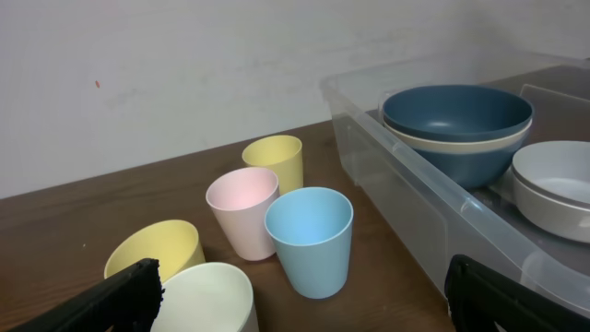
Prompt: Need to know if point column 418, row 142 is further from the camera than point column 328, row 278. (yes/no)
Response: Yes

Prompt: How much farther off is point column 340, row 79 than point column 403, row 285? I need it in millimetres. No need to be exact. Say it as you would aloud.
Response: One hundred twenty millimetres

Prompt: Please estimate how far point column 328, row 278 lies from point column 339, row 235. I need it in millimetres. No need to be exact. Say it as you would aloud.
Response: Fifty-one millimetres

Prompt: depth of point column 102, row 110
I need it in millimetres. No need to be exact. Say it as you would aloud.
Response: Five hundred seventeen millimetres

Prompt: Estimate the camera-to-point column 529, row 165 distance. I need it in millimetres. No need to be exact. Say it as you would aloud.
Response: Three hundred twenty-three millimetres

